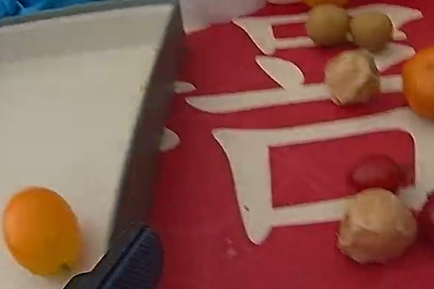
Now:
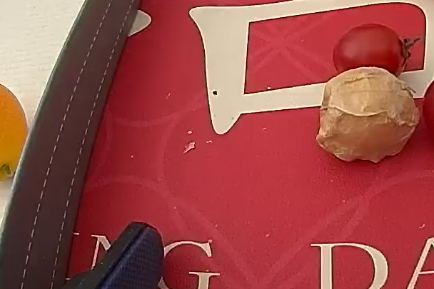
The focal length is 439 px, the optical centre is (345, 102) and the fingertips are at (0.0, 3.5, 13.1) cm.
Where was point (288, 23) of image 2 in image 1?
[302, 147]
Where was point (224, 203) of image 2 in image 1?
out of view
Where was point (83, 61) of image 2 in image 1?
[128, 175]
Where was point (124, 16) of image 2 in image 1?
[156, 133]
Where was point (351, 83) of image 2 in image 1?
[367, 205]
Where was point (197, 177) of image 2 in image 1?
[239, 277]
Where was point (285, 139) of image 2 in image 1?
[310, 247]
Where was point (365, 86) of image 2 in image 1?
[378, 208]
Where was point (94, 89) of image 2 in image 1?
[140, 201]
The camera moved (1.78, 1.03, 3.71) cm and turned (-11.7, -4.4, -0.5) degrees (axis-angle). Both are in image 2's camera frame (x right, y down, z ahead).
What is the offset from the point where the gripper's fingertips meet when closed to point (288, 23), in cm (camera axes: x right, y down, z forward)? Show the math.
Match in image 1: (302, 147)
Lens distortion: small
Without the rotation = (302, 147) rotated by (11.7, 4.4, 0.5) degrees = (336, 57)
Disparity in x = 336 - 288 = 48 px
Pixels from centre = 336 - 345 = -9 px
Depth = (focal length × move right - pixels from centre × move ahead) / disparity = (439 × 1.78 - (-9) × 3.71) / 48 = (781.42 - (-33.39)) / 48 = 814.81 / 48 = 17.0 cm
Right of the camera = (x - centre x) × depth / focal length = (288 - 345) × 17.0 / 439 = -2.2 cm
Down from the camera = (y - centre y) × depth / focal length = (23 - 102) × 17.0 / 439 = -3.1 cm
From the fingertips = (right, down, depth) - fingertips = (-2.2, -3.1, 17.0) - (0.0, 3.5, 13.1) = (-2.2, -6.6, 3.9) cm
Between the fingers? no
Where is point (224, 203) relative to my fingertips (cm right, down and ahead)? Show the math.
Match in image 1: out of view, so can't triangulate
Depth ≈ 12.4 cm
Right of the camera ≈ -3.6 cm
Down from the camera ≈ 3.0 cm
From the fingertips = (right, down, depth) - fingertips = (-3.6, 3.0, 12.4) - (0.0, 3.5, 13.1) = (-3.6, -0.5, -0.7) cm
Between the fingers? maybe
